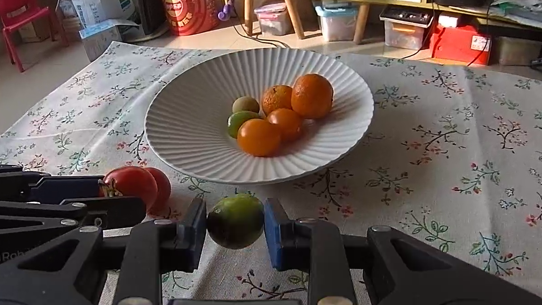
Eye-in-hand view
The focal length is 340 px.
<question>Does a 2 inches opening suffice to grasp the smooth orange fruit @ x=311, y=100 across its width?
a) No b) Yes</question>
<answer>b</answer>
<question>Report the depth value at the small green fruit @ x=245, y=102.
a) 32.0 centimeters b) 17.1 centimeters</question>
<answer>a</answer>
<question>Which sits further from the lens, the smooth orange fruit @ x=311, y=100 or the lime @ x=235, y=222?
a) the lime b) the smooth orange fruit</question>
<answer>b</answer>
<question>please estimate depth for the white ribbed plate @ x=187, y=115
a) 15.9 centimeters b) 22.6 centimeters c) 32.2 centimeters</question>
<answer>c</answer>
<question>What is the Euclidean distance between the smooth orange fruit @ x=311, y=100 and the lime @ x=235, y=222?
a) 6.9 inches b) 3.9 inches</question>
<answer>a</answer>
